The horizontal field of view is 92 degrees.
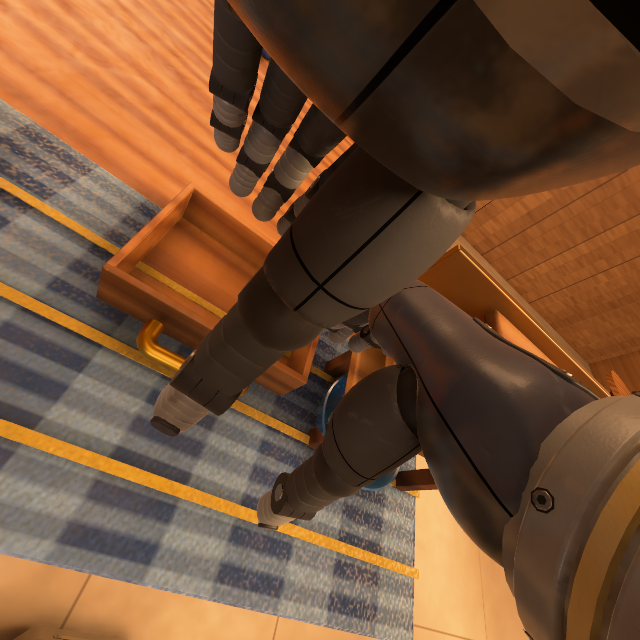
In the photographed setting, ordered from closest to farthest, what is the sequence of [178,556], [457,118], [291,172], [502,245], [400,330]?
[457,118] → [400,330] → [291,172] → [178,556] → [502,245]

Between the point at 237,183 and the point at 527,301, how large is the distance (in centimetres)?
488.7

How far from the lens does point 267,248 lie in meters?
0.404

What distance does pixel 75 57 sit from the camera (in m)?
0.417

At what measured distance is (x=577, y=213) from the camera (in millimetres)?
3187

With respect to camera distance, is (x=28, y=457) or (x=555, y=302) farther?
(x=555, y=302)

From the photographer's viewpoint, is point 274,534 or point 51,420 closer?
point 51,420

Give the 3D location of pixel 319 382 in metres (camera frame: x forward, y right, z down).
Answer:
(0.421, -0.001, 0.085)

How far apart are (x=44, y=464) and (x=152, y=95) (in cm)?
51.7

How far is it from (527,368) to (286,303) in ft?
0.199

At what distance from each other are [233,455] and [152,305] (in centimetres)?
16.8

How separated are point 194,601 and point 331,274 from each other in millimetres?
1147

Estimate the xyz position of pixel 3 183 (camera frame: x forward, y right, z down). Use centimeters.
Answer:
(28.8, -29.5, -12.7)

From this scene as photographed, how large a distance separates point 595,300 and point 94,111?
16.925 ft

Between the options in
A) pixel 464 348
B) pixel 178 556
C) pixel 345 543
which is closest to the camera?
pixel 464 348

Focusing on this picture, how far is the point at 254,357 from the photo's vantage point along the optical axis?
7.6cm

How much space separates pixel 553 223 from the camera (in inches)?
130.45

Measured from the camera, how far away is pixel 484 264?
3.709m

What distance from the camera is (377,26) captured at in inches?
0.84

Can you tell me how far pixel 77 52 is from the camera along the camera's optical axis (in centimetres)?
42.2

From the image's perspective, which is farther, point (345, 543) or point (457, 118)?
point (345, 543)

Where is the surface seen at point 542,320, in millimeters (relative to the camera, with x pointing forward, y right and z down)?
(4230, 3052, 7)

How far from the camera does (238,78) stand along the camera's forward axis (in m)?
0.103
